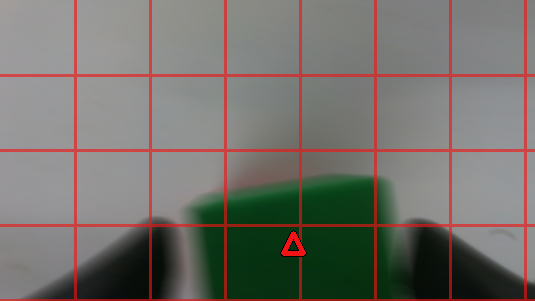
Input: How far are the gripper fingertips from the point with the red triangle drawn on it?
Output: 0.6 inches
